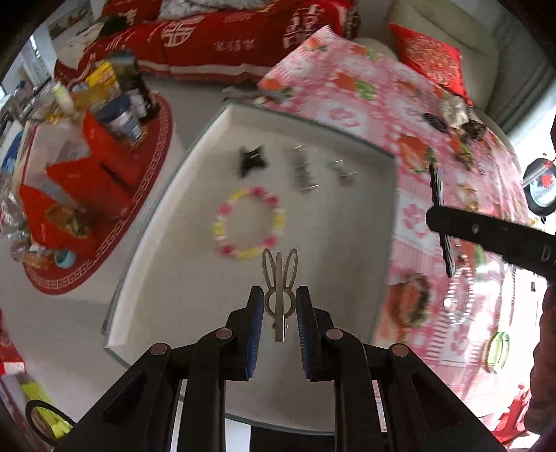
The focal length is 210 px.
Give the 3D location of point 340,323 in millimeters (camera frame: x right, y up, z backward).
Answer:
(54, -77, -177)

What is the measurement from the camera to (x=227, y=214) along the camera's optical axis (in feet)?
0.65

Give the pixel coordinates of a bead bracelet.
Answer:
[250, 224]

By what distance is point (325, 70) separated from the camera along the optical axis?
1.035ft

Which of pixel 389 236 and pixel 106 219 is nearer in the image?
pixel 389 236

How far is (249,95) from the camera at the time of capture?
27.6 cm

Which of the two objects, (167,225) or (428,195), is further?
(428,195)

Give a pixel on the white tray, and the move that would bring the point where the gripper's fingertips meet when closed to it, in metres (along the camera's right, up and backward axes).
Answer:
[167,278], offset (-0.104, -0.003, -0.045)

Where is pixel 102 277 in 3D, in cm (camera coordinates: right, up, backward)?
(-43.8, -9.8, -38.6)

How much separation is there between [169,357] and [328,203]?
7.57 inches

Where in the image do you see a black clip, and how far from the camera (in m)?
[252,161], 0.211 m

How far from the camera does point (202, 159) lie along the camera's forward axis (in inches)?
8.40

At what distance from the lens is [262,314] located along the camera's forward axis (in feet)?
0.34

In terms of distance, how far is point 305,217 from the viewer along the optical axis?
20.5cm

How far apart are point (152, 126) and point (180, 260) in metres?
0.54

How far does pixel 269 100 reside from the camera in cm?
26.9

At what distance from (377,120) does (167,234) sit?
332 millimetres

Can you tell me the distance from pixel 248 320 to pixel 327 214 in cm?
14.5

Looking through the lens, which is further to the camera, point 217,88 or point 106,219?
point 217,88

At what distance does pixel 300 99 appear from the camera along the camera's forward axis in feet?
0.91
